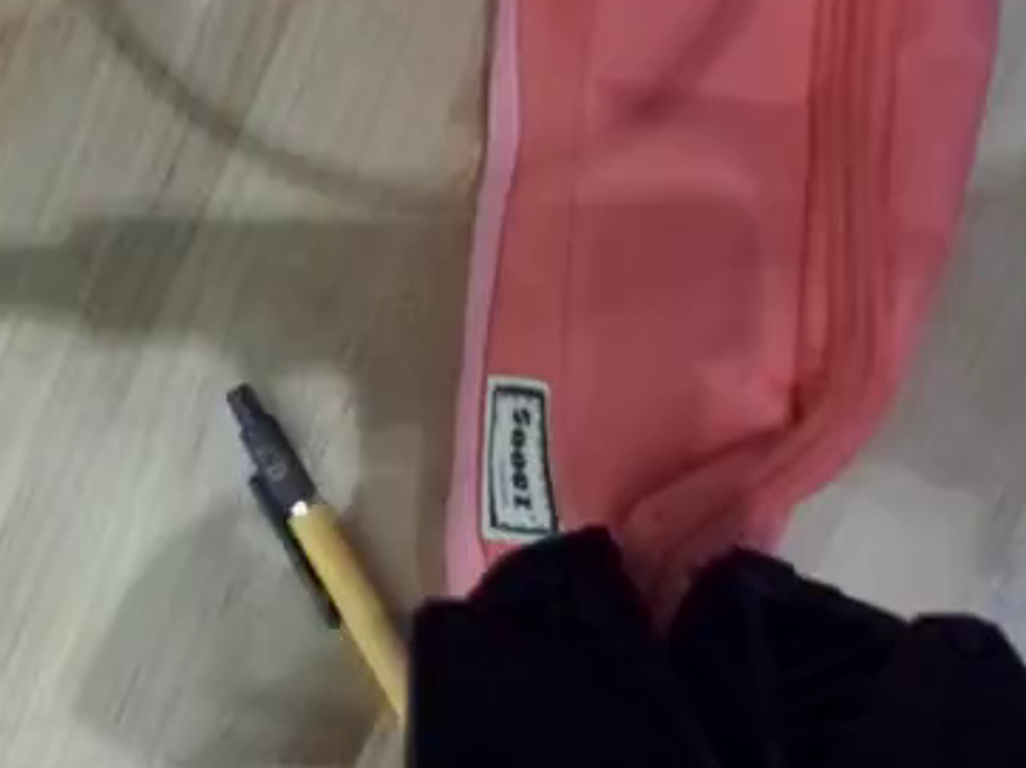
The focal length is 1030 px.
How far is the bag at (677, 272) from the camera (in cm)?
20.2
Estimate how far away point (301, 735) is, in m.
0.266
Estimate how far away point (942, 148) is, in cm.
19.1
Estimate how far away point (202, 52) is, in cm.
25.1
